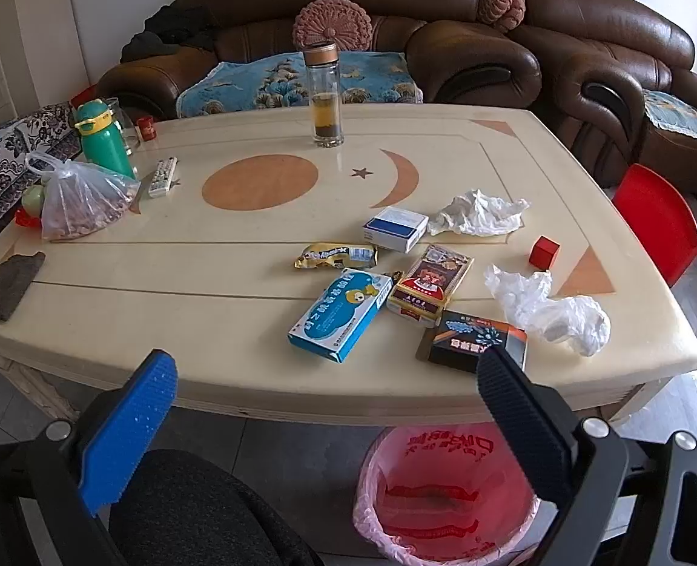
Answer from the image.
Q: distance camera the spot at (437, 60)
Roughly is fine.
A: approx. 1.12 m
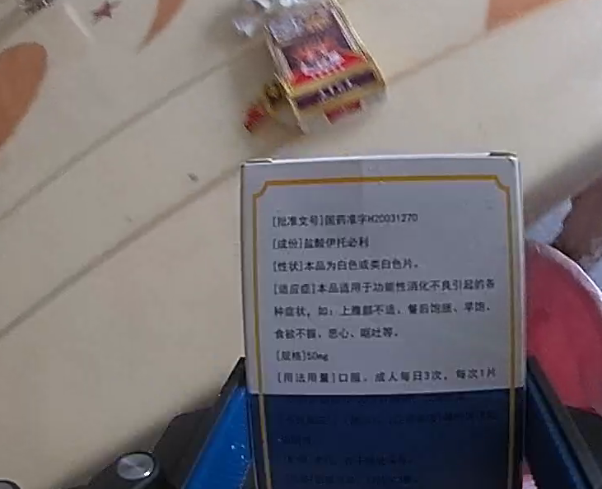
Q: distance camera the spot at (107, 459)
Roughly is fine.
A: approx. 0.27 m
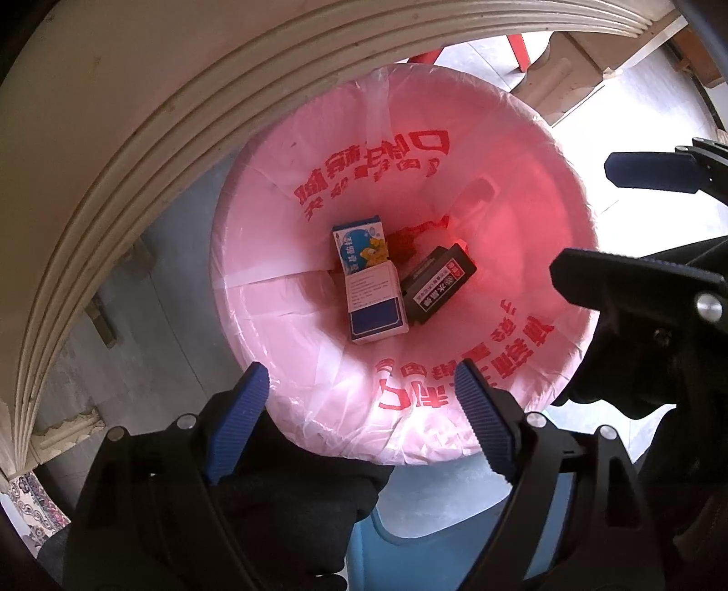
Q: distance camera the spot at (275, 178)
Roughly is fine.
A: approx. 0.17 m
